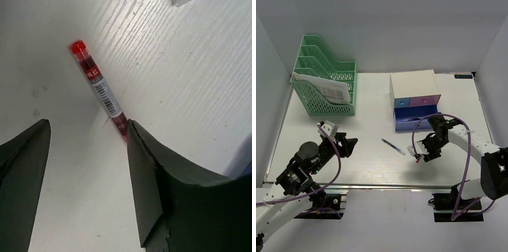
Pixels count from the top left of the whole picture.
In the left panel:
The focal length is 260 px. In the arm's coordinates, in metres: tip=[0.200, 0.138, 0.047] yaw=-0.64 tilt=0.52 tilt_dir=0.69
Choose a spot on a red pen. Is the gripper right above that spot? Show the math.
Red pen: at (99, 91)
Going straight down, the gripper lands at: (82, 99)
Error right in the image ≈ 0.012 m
Error up in the image ≈ 0.008 m
Image right, in the arm's axes = (cos(yaw), sin(yaw)) = (cos(-0.64), sin(-0.64)) = (0.802, -0.597)
Image up, in the arm's axes = (-sin(yaw), cos(yaw)) = (0.597, 0.802)
Move = error right × image right + error up × image up = 0.012 × (0.802, -0.597) + 0.008 × (0.597, 0.802) = (0.014, -0.001) m
New position = tip + move = (0.200, 0.138) + (0.014, -0.001) = (0.214, 0.137) m
Length of the move = √(0.014² + (-0.001)²) = 0.014 m
Lined up (within 0.02 m)? 0.014 < 0.02, so yes
